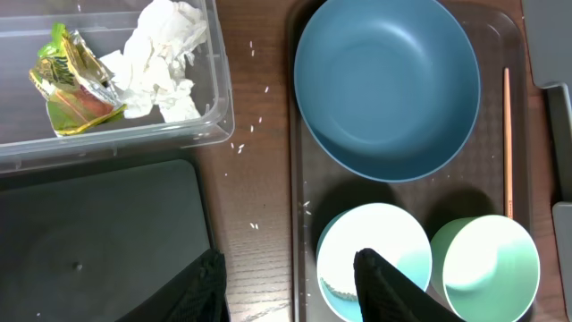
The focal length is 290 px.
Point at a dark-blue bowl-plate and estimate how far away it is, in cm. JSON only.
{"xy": [388, 79], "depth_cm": 33.5}
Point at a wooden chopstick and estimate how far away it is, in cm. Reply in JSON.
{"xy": [507, 75], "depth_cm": 36.4}
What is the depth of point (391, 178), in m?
0.286
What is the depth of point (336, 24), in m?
0.308
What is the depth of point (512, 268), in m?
0.332
